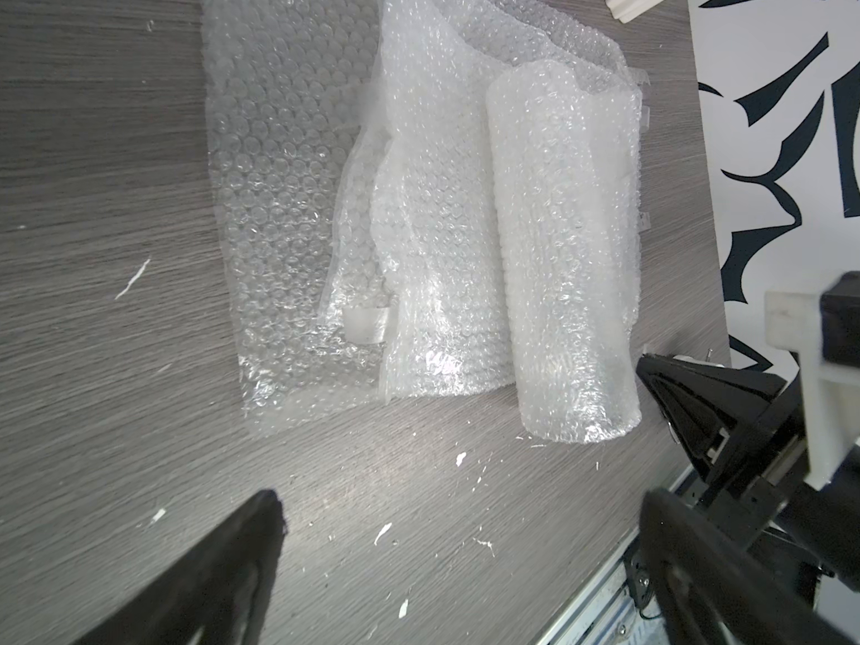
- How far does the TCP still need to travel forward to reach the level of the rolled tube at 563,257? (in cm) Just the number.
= 19.2
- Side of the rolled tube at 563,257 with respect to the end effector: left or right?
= right
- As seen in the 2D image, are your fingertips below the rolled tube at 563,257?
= yes
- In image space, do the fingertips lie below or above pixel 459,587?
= above
